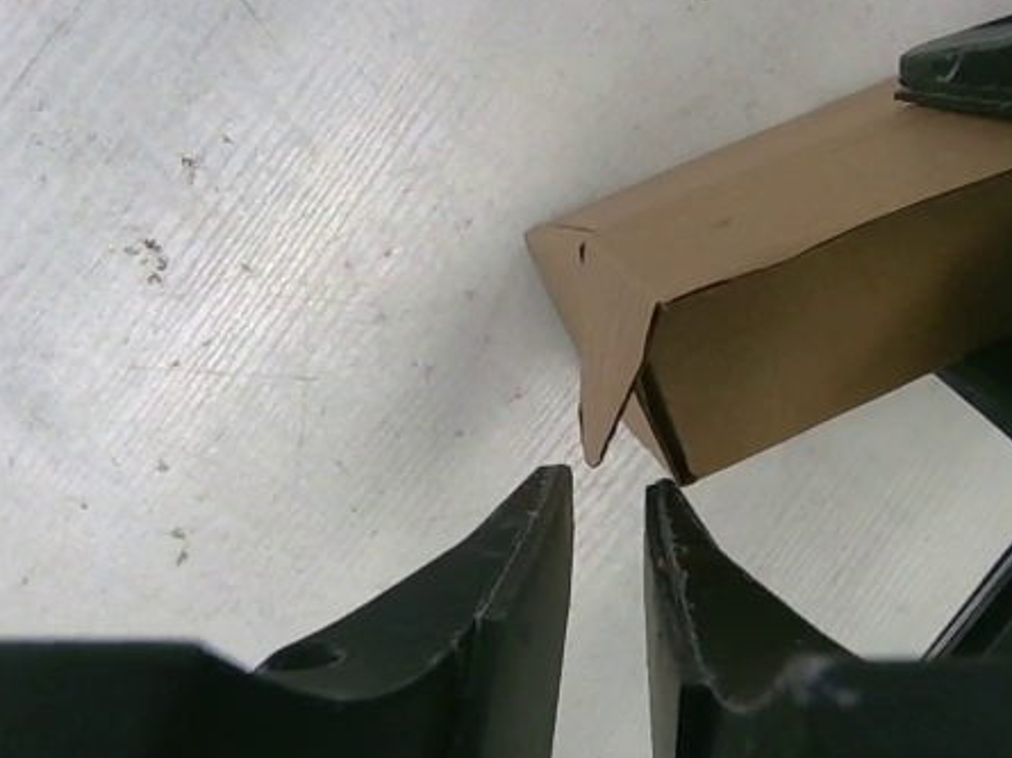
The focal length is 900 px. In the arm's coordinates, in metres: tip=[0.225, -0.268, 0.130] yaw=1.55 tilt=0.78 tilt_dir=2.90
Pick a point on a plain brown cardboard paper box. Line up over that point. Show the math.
Plain brown cardboard paper box: at (756, 292)
Going straight down, the gripper lands at: (535, 403)
Gap right in the picture: about 0.023 m
Gap up in the picture: about 0.033 m
Picture right, in the arm's axes = (cos(yaw), sin(yaw)) = (cos(1.55), sin(1.55)) = (0.021, 1.000)
Picture up, in the arm's axes = (-sin(yaw), cos(yaw)) = (-1.000, 0.021)
Move = gap right * picture right + gap up * picture up = 0.023 * (0.021, 1.000) + 0.033 * (-1.000, 0.021) = (-0.033, 0.024) m
Goal = tip + move = (0.225, -0.268) + (-0.033, 0.024) = (0.192, -0.244) m
Distance to move = sqrt((-0.033)^2 + 0.024^2) = 0.041 m
Lined up to begin with (within 0.02 m)? 0.041 >= 0.02, so no
